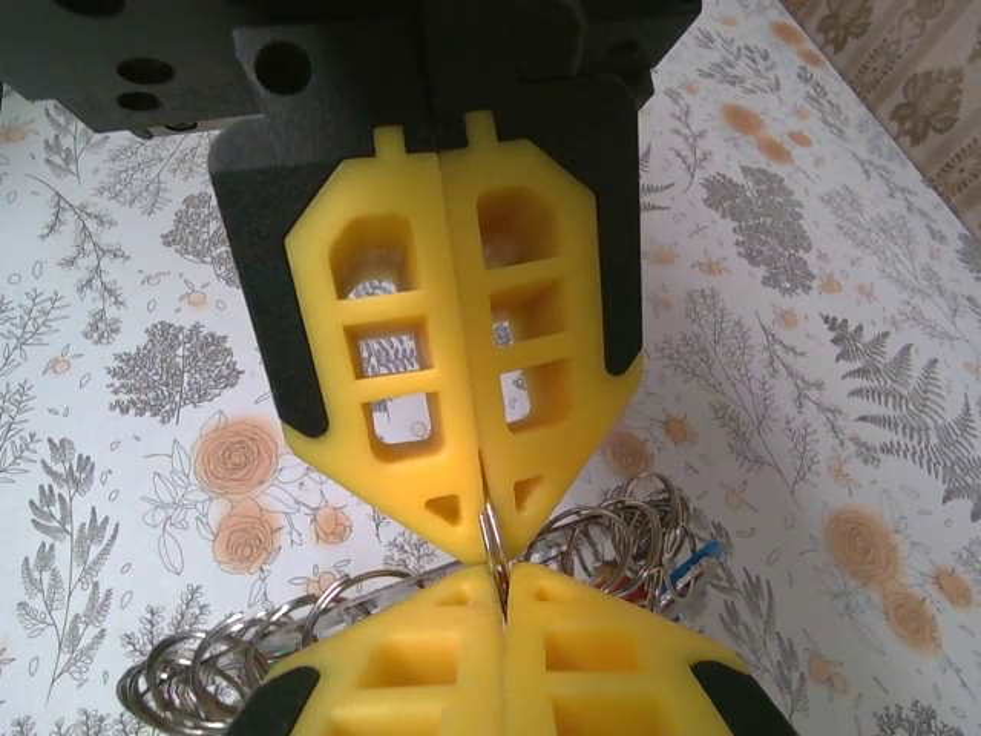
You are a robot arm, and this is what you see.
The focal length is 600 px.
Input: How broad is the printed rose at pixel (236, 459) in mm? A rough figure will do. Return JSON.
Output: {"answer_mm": 38}
